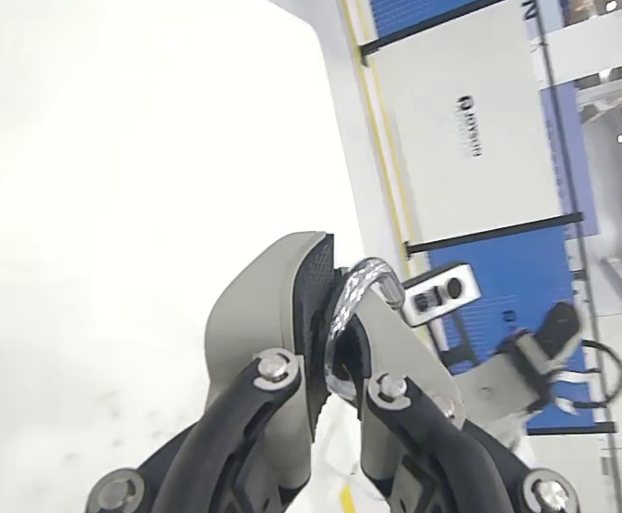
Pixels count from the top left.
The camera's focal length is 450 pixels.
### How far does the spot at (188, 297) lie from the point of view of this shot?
34.5 cm

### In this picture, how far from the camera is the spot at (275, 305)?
10.8 cm

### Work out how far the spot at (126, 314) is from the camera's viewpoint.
29.2 cm

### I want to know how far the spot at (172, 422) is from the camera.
31.0 cm

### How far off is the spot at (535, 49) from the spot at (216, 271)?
294.1 cm

